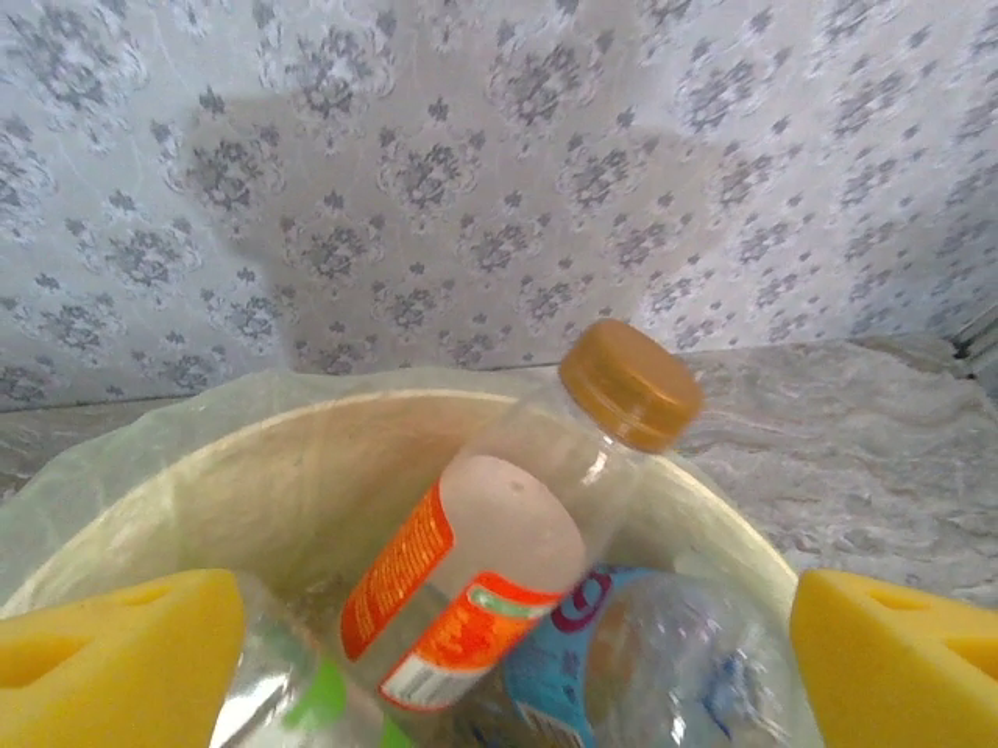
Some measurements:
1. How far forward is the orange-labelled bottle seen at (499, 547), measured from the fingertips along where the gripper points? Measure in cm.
8
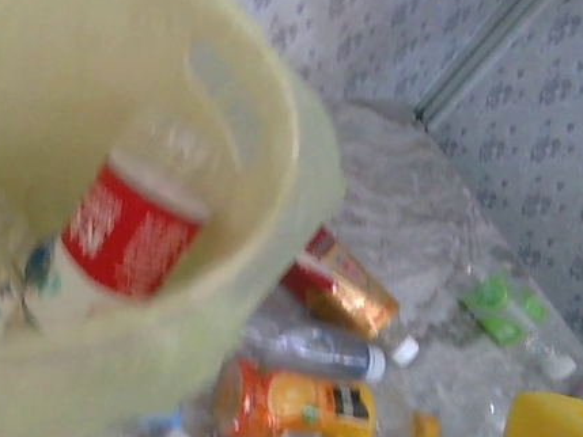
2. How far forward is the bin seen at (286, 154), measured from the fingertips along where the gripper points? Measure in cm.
15
